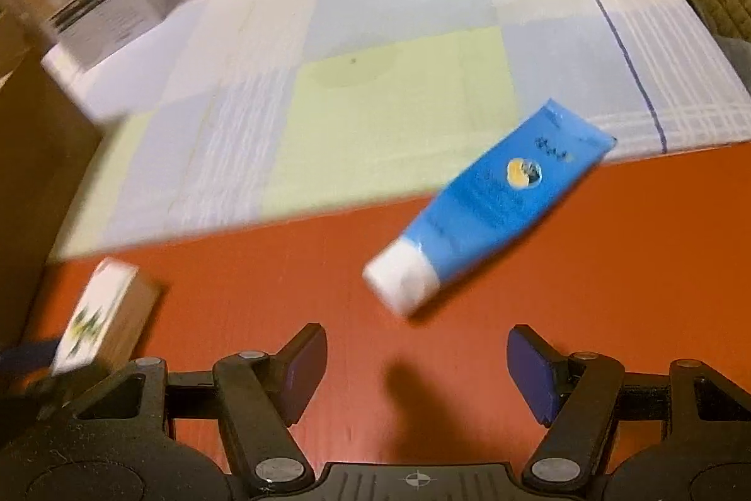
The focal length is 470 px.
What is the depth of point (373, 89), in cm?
29.9
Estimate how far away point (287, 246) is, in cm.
25.1
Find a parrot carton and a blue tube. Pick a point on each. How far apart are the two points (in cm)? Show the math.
Parrot carton: at (97, 320), depth: about 22.0 cm
Blue tube: at (493, 201), depth: about 22.1 cm
Offset across the image: about 22.8 cm
Depth offset = 22.1 - 22.0 = 0.1 cm
Straight-line distance = sqrt(offset across the image^2 + depth offset^2) = sqrt(22.8^2 + 0.1^2) = 22.8 cm
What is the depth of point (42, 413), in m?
0.145
